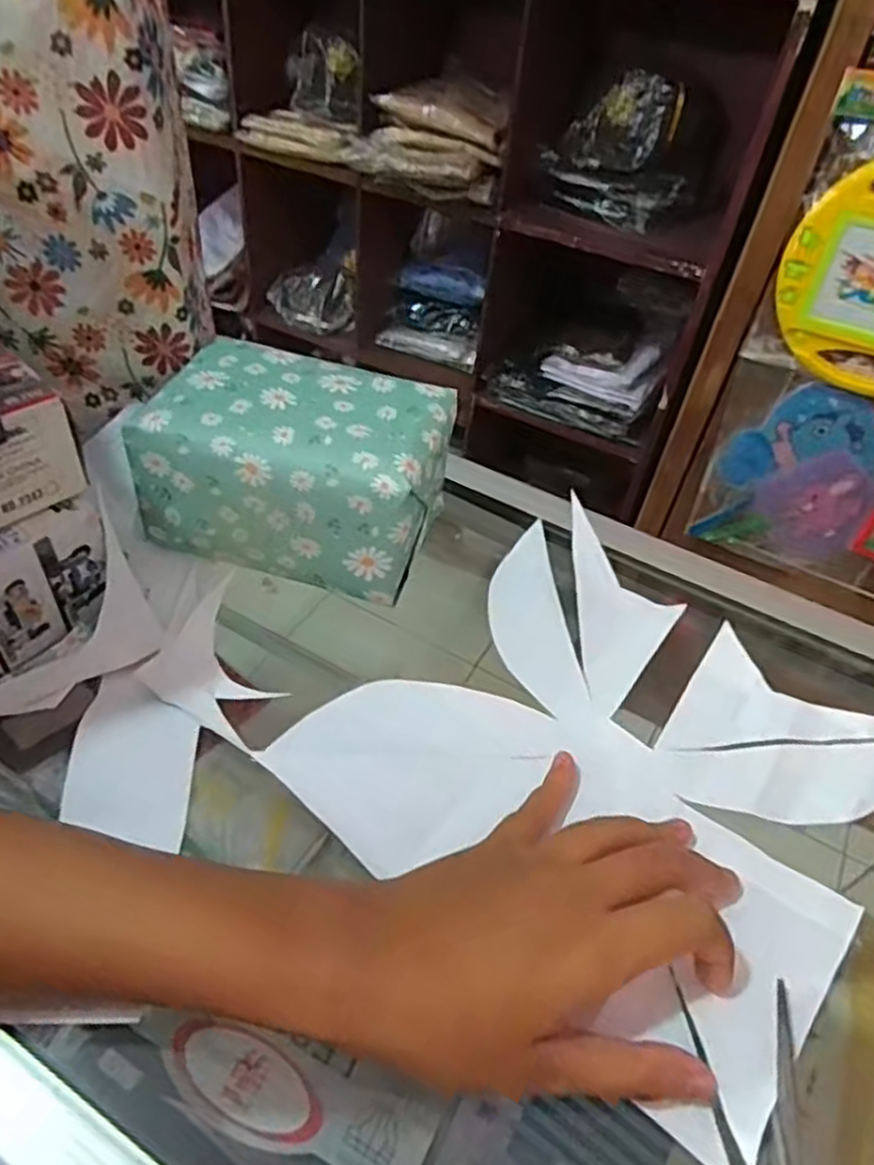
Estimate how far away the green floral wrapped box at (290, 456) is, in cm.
38.2
